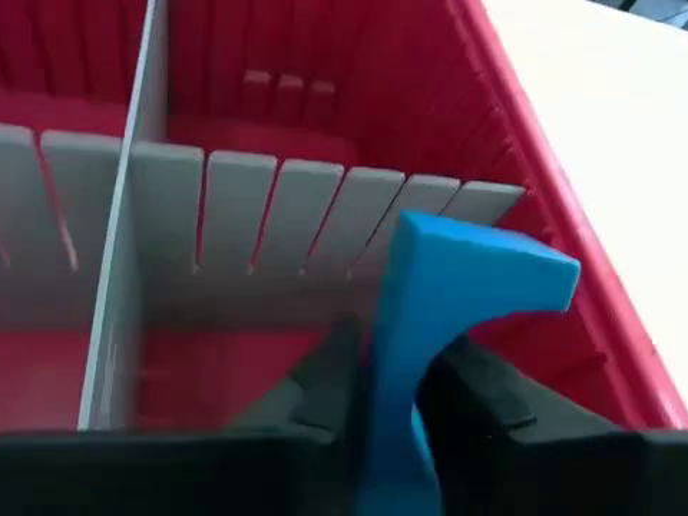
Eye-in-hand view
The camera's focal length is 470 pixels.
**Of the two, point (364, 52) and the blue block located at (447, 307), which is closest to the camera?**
The blue block located at (447, 307).

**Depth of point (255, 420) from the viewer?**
6.0 cm.

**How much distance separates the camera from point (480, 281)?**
8.0 cm.

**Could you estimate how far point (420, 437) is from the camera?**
9.0 cm.

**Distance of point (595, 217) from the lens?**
50.9 cm.

